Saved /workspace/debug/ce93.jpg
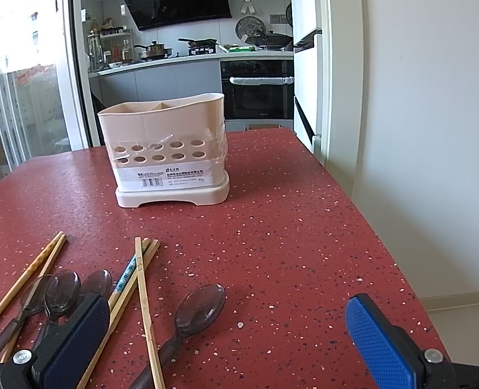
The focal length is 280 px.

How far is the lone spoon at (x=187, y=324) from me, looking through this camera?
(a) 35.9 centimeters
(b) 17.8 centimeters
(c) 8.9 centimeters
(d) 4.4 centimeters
b

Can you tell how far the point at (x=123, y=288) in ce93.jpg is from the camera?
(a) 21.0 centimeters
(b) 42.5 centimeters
a

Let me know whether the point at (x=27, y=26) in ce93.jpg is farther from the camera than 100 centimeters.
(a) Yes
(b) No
b

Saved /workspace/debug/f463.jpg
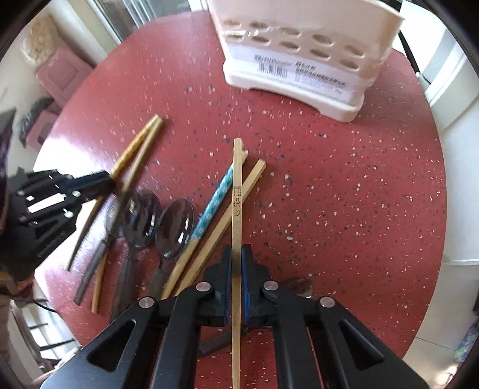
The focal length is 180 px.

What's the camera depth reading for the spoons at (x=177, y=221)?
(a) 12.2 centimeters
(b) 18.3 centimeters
a

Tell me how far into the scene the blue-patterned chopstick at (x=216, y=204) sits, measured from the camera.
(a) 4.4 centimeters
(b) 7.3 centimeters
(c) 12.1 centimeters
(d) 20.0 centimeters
c

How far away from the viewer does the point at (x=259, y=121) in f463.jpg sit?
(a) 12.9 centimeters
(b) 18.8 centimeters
a

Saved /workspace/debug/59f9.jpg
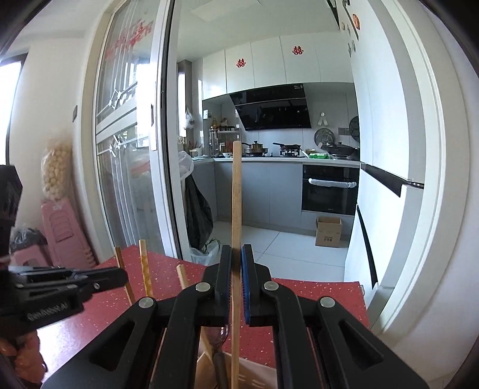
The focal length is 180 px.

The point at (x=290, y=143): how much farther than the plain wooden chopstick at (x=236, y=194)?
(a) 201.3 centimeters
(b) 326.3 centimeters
a

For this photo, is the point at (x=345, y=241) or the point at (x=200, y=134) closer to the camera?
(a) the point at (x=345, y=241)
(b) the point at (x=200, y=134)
a

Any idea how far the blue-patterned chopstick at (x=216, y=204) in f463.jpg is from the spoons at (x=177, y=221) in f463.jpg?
3.0 centimeters.

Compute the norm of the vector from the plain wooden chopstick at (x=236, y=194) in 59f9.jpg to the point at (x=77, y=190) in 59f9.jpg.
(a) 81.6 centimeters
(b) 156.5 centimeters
b

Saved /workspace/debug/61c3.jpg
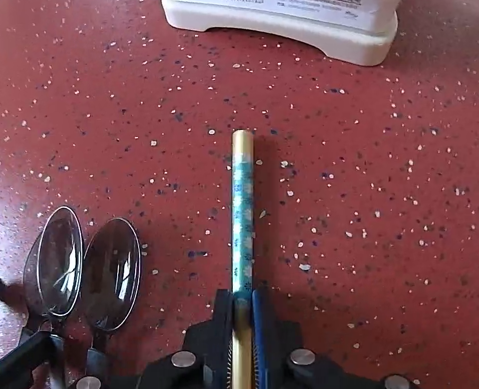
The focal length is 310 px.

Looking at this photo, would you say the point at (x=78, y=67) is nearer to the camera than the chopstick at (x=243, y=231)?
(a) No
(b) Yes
a

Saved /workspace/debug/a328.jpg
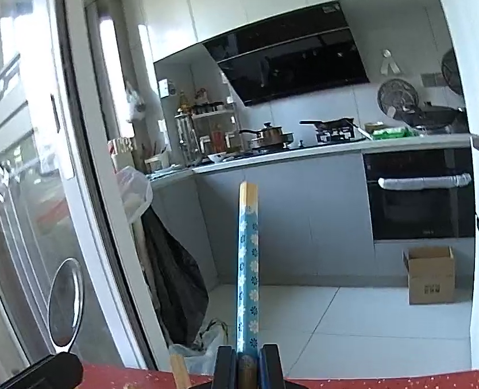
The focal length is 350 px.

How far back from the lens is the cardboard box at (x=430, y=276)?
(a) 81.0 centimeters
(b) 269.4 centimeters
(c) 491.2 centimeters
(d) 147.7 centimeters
d

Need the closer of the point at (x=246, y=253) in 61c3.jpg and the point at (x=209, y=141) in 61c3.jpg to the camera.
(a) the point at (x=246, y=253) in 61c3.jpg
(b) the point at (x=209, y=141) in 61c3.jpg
a

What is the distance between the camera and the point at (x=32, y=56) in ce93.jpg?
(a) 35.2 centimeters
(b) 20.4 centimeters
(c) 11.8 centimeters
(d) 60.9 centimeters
d

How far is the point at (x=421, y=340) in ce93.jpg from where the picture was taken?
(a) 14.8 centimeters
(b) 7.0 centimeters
a

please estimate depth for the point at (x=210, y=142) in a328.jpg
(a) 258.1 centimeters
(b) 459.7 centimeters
a

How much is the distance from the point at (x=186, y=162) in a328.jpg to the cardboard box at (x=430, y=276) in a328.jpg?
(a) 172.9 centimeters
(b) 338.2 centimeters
a

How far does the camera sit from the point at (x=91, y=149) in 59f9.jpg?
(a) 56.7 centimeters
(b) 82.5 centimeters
b

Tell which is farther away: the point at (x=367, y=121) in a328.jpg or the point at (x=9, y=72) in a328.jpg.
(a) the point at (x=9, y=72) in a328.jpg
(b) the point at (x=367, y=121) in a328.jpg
b

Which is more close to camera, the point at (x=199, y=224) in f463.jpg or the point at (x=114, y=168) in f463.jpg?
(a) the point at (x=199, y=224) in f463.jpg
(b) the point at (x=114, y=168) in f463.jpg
a

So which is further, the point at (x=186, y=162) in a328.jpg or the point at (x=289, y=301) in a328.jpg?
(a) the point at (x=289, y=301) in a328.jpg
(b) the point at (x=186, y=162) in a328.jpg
b

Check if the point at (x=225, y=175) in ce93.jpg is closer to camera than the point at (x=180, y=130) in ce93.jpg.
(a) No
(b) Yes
a

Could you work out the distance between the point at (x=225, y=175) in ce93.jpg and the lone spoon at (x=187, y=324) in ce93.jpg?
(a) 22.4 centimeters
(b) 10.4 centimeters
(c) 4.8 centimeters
a

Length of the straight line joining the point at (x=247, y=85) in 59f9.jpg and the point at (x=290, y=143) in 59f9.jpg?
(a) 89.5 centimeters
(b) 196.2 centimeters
a

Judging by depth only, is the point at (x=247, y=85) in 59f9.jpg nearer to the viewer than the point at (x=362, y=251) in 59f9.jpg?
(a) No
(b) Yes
a

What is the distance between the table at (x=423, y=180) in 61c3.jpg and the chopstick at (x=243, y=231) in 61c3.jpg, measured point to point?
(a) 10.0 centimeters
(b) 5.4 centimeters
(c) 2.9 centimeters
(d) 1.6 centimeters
a

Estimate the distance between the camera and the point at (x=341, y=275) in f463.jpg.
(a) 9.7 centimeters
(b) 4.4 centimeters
a

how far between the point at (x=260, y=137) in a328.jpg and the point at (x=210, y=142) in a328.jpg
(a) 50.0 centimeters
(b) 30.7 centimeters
a

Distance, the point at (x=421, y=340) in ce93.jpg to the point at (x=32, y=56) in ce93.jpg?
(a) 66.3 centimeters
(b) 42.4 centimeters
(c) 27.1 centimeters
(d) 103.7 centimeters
d

